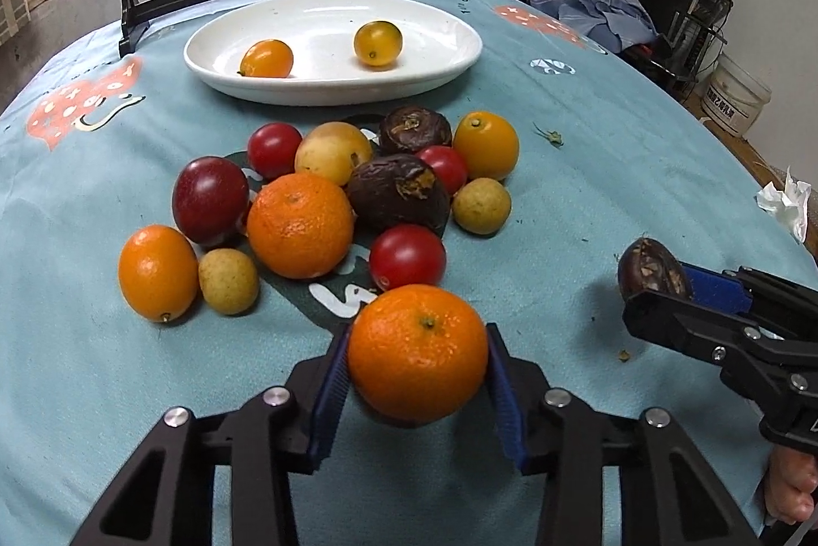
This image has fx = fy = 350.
[INFO] the large orange mandarin grip opening: 4.3 cm
